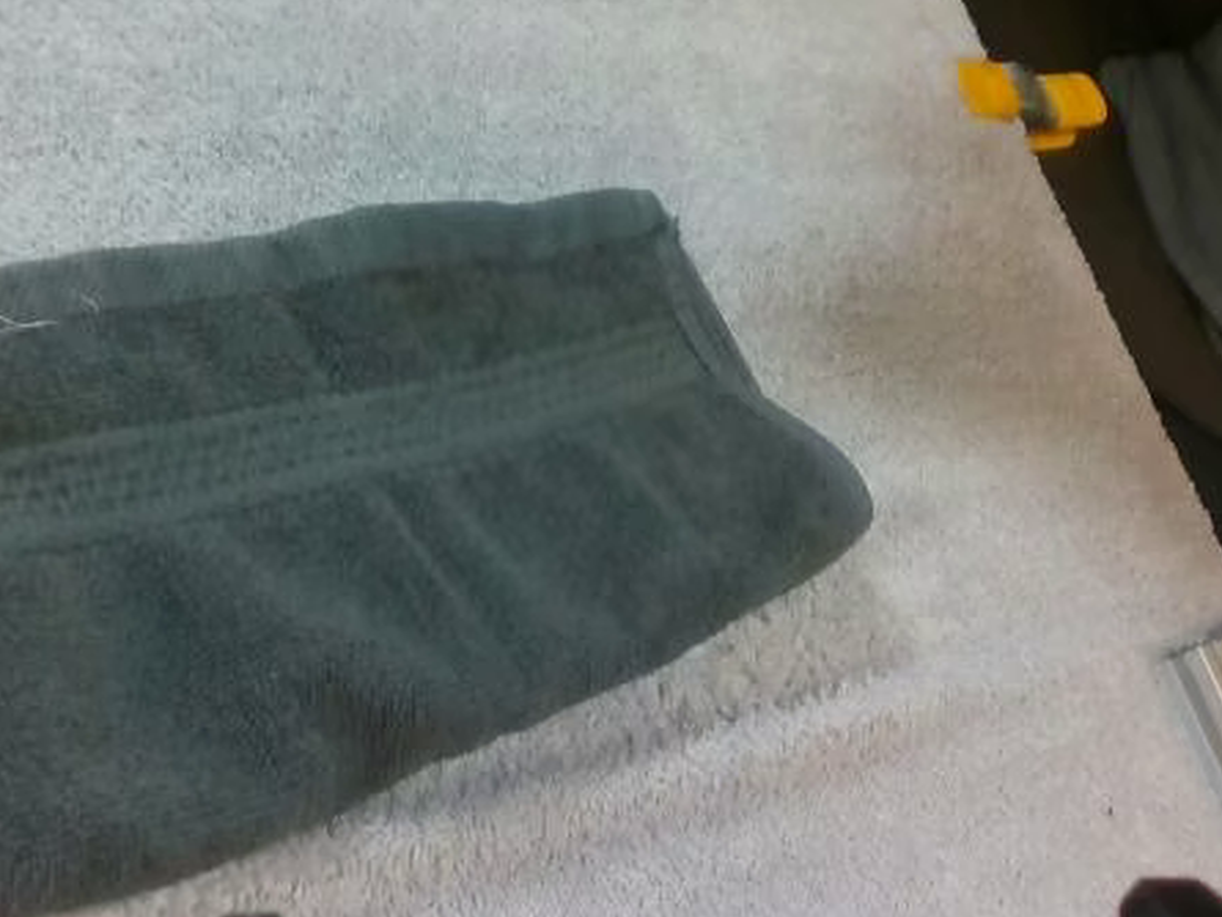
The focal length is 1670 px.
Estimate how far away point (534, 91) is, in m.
0.53
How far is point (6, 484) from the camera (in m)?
0.34
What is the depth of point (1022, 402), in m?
0.62
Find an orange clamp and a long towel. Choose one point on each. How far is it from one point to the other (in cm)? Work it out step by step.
Orange clamp: pixel (1025, 91), depth ~ 72.3 cm
Long towel: pixel (264, 514), depth ~ 37.6 cm
Gap in the image plane ~ 29.6 cm
Depth gap = 72.3 - 37.6 = 34.7 cm
Distance = sqrt(gap in the image plane**2 + depth gap**2) = sqrt(29.6**2 + 34.7**2) = 45.6 cm
